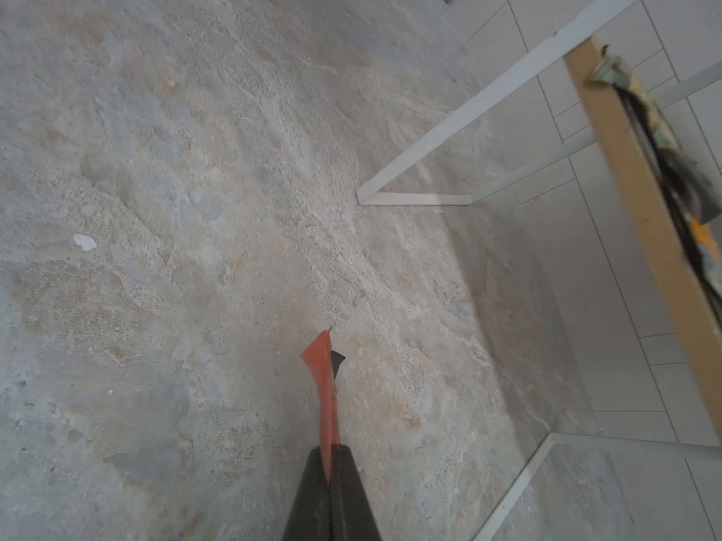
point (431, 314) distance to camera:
29.8 cm
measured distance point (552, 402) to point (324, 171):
38.4 cm
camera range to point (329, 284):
22.7 cm
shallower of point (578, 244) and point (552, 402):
point (552, 402)
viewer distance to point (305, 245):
22.4 cm
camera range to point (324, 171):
26.3 cm
